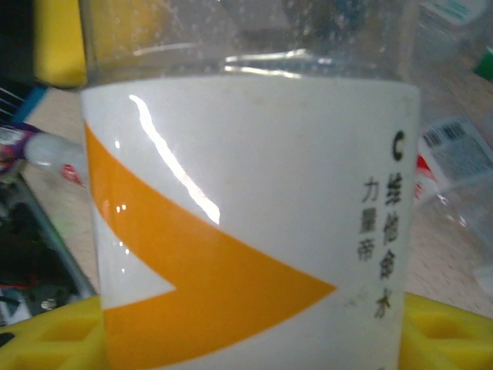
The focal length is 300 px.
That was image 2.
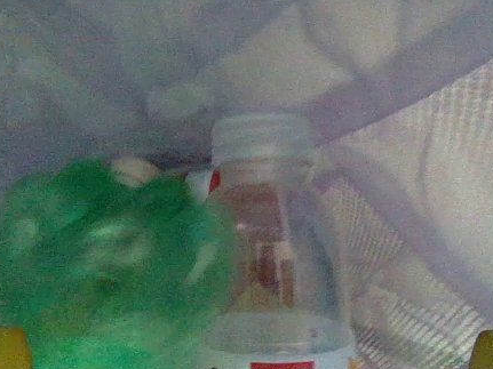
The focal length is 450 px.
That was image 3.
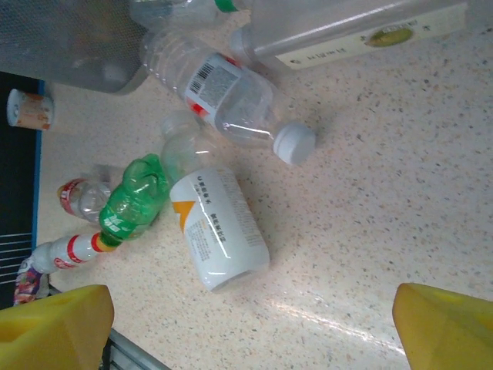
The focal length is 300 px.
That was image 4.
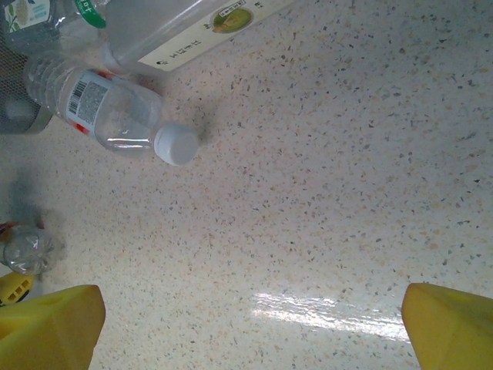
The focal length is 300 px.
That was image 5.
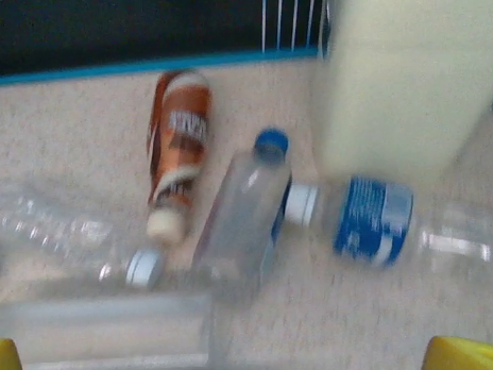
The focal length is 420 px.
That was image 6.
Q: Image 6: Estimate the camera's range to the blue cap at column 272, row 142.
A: Roughly 14.6 inches.
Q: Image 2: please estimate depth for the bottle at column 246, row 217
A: Roughly 1.7 inches.
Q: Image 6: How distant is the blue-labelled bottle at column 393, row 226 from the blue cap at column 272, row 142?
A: Roughly 5.1 inches.
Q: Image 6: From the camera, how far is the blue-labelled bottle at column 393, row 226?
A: Roughly 11.6 inches.
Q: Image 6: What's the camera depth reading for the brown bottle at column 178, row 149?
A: Roughly 14.0 inches.
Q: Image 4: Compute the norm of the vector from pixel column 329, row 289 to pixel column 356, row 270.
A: Roughly 1.2 inches.
